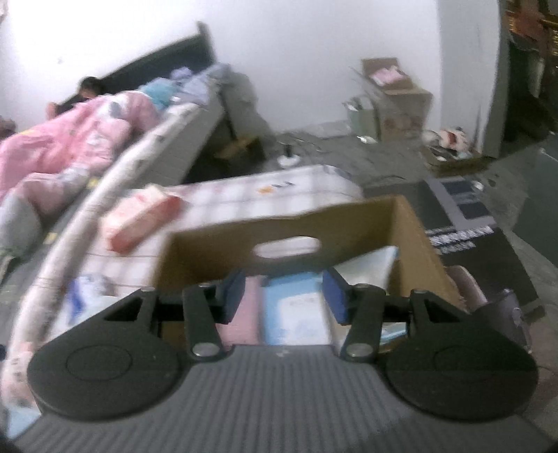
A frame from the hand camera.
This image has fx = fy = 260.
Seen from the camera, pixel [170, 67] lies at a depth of 1.509 m.
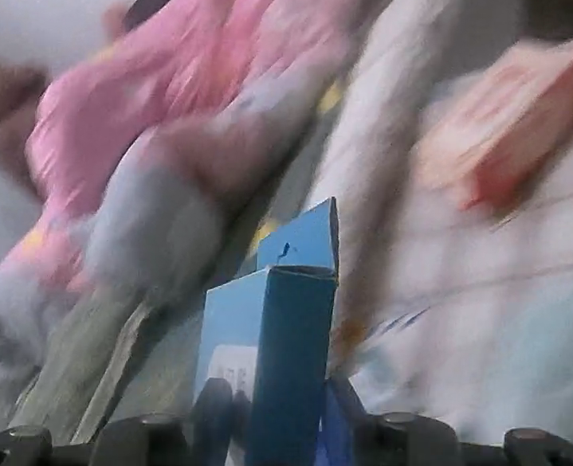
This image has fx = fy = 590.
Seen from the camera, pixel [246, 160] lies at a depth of 0.810 m.
